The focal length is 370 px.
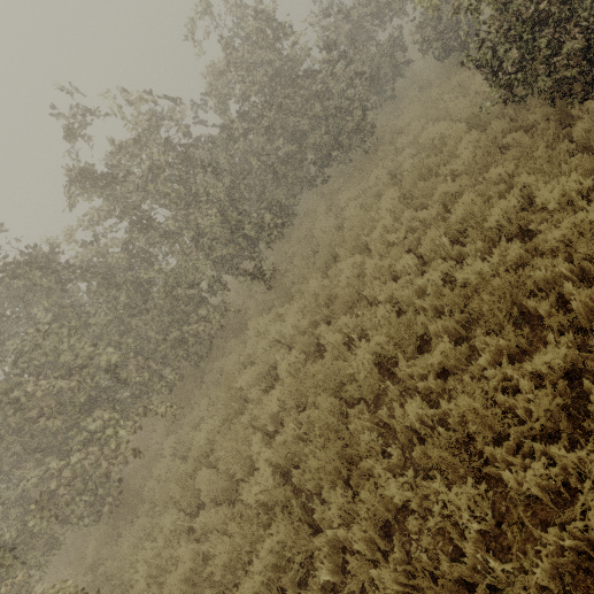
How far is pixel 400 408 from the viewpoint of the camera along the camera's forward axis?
5.03 meters

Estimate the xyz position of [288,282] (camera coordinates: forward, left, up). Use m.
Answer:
(10.58, 0.20, 0.46)

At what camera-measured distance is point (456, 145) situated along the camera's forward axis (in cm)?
837

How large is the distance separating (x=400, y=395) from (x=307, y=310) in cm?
343

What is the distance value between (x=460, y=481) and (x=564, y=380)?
5.19 ft

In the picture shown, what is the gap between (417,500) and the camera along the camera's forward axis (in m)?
4.22

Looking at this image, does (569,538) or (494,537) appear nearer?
(569,538)

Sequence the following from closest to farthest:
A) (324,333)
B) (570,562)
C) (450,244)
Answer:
(570,562) < (450,244) < (324,333)

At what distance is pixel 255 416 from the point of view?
7.89m

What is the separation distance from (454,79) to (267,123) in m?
6.45

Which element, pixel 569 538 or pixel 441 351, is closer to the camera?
pixel 569 538

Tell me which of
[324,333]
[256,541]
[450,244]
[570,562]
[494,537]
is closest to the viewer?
[570,562]

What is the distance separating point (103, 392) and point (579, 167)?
31.7 ft

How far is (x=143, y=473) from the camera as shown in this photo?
30.5 feet

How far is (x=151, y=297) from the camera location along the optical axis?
35.1 feet

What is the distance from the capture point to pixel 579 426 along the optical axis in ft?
11.8

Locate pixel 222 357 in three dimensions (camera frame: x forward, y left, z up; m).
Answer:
(11.32, 2.20, -1.79)

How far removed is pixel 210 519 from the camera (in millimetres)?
6177

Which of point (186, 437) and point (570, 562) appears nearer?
point (570, 562)

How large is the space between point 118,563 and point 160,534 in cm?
77

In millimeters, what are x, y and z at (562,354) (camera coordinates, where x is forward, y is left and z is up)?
(3787, -2852, -610)

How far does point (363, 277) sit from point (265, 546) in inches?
213

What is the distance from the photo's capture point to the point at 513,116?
790 centimetres
